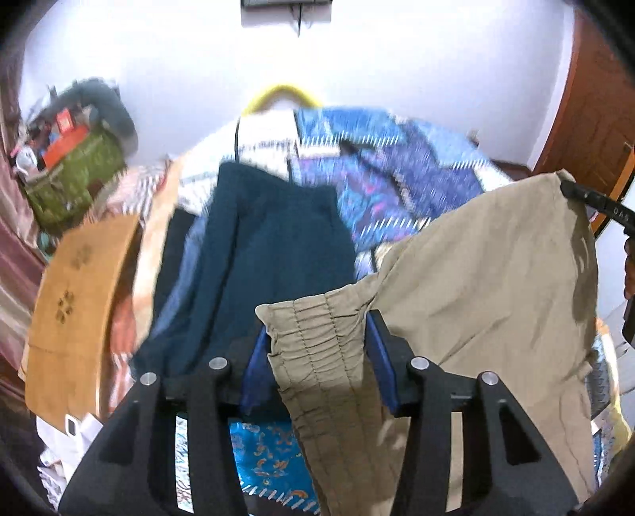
So how far is the surface at column 399, row 185 from the surface at column 413, row 130? In metres, please. Just the number. Answer: 0.197
Which is the more faraway one, the surface at column 413, row 130 or the surface at column 131, row 343? Answer: surface at column 413, row 130
Report the depth value at the surface at column 455, row 135. In metres, please. Just the number. Answer: 0.513
Could you estimate how far the surface at column 380, row 249 is from the camera? In metres, please. Just the number. Answer: 0.290
Estimate depth: the surface at column 399, row 185. In metres, please. Just the number. Answer: 0.421
Give me the range from the camera to the surface at column 466, row 274. In metres, please. Just the number. Answer: 0.132
How far is the surface at column 183, row 122 from me, looking through this camera? In metres, please. Just the number. Answer: 1.006
